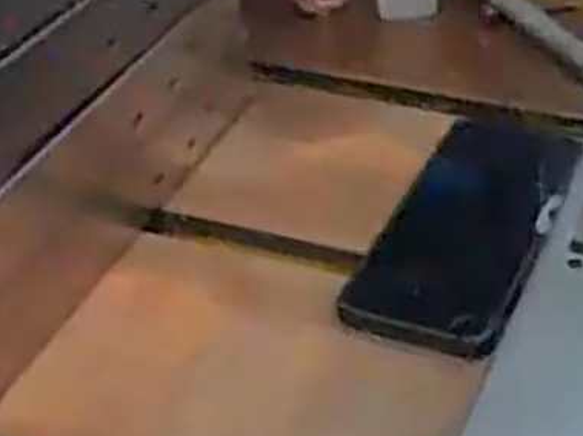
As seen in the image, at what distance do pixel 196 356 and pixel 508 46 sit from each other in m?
0.34

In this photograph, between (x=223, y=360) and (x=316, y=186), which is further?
(x=316, y=186)

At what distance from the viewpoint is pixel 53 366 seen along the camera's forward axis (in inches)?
20.52

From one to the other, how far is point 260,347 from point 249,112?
19.4cm

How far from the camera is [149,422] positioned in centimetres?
48.8

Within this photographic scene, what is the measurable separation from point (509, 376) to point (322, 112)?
0.37 meters

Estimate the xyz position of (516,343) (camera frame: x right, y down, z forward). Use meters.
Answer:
(0.069, 0.039, 0.329)

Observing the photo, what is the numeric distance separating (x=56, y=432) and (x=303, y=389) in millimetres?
105

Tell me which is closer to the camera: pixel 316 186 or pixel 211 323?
pixel 211 323

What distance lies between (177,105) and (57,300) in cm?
13.1

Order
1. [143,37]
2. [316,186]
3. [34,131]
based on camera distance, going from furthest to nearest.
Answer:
[316,186]
[143,37]
[34,131]

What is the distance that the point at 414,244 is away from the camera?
0.55 metres

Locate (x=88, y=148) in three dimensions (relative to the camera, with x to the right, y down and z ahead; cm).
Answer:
(-9.3, -3.3, 53.6)

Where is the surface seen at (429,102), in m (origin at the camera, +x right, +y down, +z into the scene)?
(0.087, -0.073, 0.683)

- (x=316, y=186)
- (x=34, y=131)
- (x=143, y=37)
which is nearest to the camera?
(x=34, y=131)

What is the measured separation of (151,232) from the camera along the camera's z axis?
2.017 ft

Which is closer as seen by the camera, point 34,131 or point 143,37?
point 34,131

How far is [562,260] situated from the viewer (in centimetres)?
35.7

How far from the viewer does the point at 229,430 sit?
0.48 m

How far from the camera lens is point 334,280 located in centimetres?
54.3

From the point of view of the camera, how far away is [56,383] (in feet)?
1.67

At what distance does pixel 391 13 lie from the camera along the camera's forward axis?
74.0 cm

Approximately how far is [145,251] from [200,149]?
0.08 m
